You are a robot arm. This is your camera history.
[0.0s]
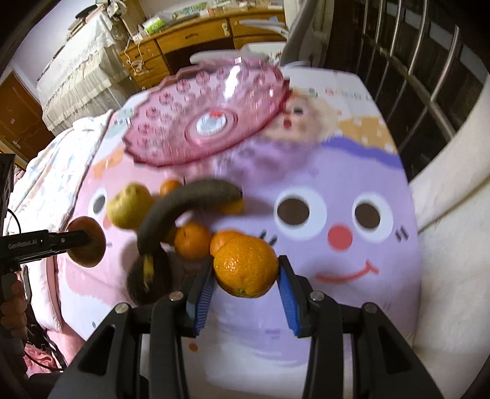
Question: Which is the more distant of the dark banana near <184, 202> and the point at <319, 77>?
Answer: the point at <319, 77>

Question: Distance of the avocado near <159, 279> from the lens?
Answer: 17.3 cm

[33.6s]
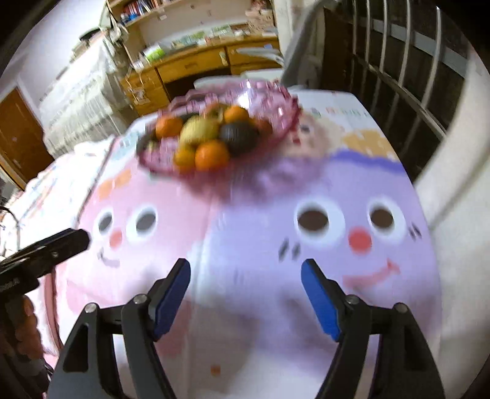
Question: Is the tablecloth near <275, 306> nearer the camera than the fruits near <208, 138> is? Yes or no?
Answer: yes

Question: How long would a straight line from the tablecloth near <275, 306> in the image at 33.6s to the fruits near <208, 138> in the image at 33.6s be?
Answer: 22.8 cm

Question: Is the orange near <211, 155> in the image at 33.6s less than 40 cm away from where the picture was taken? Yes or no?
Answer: yes

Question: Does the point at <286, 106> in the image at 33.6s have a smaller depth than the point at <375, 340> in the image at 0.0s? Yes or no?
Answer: no

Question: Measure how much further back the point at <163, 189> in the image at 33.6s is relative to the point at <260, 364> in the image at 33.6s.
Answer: 14.6 cm

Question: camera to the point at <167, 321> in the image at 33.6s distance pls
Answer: 7.2 cm

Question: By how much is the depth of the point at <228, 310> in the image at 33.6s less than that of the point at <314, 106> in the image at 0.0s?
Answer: 10.0 cm

